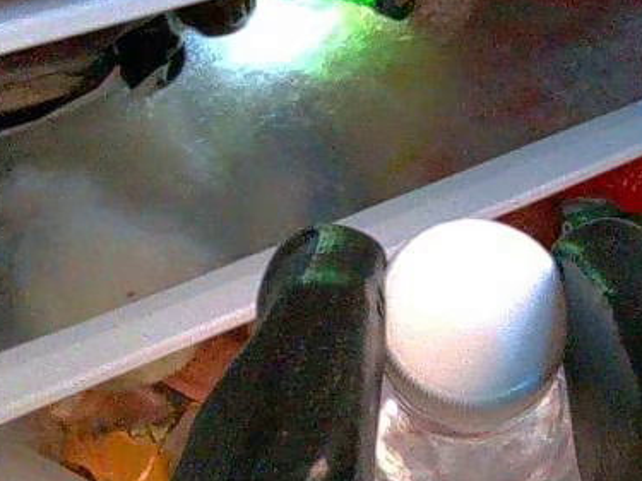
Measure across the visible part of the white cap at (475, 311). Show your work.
Actual span ~ 2.9 cm
Opposite edges: (472, 219), (480, 430)
Span in the image = sqrt((480 - 472)**2 + (430 - 219)**2) = 211 px
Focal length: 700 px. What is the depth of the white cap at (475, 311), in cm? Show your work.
Distance from the camera = focal length * actual span / span in the image = 700 * 2.9 / 211 = 9.6 cm
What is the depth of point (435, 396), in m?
0.09
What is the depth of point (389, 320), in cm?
9.5
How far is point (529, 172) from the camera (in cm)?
38.0
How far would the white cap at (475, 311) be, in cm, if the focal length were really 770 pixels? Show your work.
Distance from the camera = focal length * actual span / span in the image = 770 * 2.9 / 211 = 10.6 cm
